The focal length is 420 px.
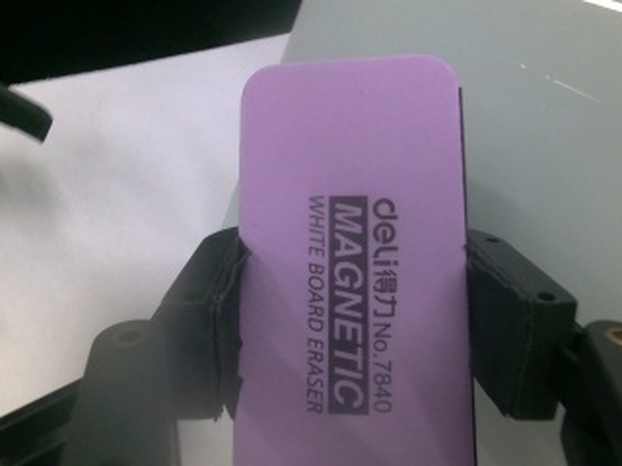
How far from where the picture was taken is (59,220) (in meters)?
0.297

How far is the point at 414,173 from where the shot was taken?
0.082 metres

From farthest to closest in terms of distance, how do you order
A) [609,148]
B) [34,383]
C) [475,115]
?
[34,383]
[475,115]
[609,148]

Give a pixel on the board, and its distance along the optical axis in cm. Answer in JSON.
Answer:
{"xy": [580, 146], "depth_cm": 12.6}

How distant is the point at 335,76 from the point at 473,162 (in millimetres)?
78

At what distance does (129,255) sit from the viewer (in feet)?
0.915

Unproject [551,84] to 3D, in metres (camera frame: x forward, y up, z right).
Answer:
(0.131, 0.047, 0.075)

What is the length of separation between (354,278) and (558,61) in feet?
0.345

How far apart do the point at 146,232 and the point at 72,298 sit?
2.51 inches

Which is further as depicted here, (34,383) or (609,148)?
(34,383)

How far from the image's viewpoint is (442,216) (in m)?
0.080

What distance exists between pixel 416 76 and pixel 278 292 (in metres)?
0.051

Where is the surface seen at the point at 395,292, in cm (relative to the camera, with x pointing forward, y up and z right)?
(7.9, -1.1, 1.6)

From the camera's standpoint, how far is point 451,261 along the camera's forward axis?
0.079 meters

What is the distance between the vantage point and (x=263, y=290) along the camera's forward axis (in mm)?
83

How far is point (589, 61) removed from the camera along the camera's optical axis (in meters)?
0.126

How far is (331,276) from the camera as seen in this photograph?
0.265ft

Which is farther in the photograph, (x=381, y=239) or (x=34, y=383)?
(x=34, y=383)
